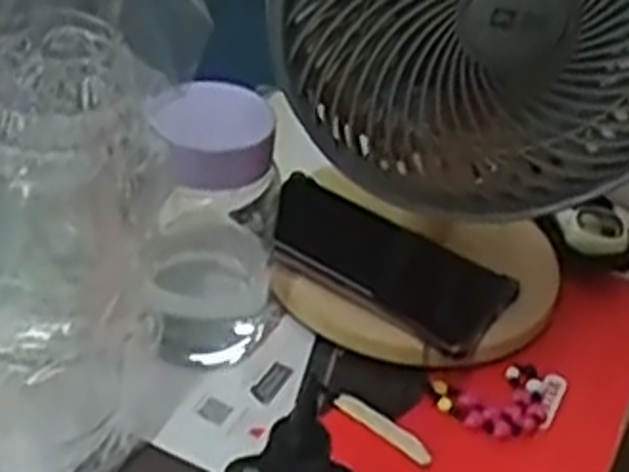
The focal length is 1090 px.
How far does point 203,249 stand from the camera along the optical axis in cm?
63.0

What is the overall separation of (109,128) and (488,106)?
0.190m

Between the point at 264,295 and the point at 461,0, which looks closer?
the point at 461,0

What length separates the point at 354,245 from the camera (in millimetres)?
716

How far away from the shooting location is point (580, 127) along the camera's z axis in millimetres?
533

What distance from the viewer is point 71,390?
1.691 ft

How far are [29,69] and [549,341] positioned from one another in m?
0.378

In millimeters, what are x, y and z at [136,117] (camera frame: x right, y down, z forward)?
(-75, -50, 455)

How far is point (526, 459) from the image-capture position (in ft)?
1.991

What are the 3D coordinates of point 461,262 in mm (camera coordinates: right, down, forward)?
(90, 16, 670)

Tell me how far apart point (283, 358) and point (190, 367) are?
5.5 centimetres

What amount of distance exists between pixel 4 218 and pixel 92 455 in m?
0.138

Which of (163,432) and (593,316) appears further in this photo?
(593,316)

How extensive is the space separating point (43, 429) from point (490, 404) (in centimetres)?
24.6

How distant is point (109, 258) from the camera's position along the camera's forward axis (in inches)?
19.53

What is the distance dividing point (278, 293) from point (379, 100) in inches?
6.02

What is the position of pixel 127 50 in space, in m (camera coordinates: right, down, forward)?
(-0.077, -0.076, 0.445)

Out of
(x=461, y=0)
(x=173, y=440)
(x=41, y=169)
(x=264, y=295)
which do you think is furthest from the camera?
(x=264, y=295)

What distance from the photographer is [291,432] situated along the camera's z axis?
433 mm

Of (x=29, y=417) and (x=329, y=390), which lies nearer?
(x=29, y=417)

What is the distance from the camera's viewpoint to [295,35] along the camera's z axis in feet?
1.592

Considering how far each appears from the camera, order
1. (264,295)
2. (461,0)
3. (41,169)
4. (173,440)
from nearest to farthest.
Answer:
(41,169)
(461,0)
(173,440)
(264,295)

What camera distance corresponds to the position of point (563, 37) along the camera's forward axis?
0.498m
